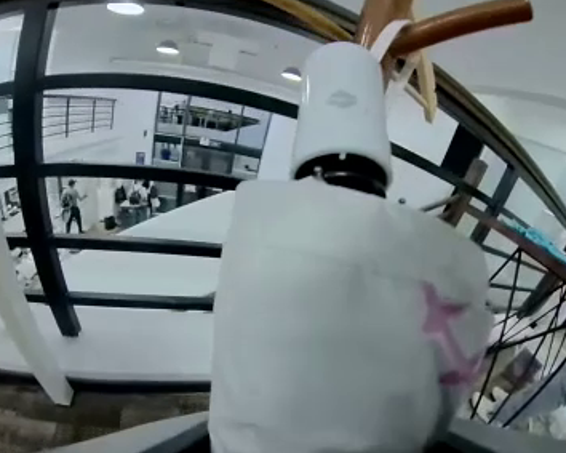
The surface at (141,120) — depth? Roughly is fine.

19 feet

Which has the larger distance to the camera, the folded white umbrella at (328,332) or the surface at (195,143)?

The surface at (195,143)

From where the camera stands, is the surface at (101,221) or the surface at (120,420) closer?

The surface at (120,420)

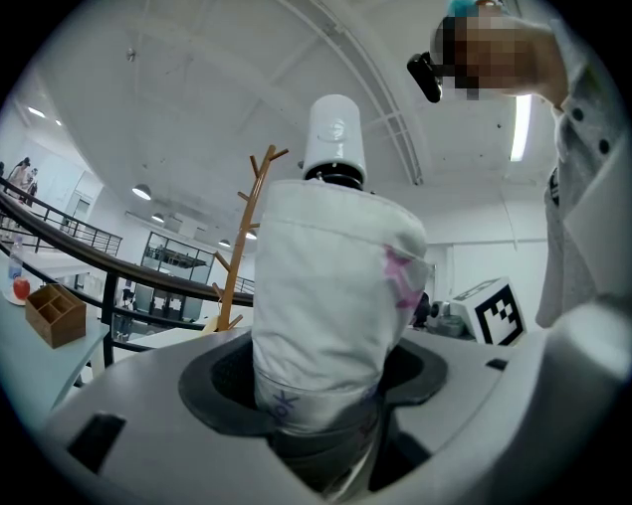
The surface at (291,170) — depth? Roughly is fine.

10 feet

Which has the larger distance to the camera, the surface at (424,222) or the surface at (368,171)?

The surface at (368,171)

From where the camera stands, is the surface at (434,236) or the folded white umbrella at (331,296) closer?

The folded white umbrella at (331,296)

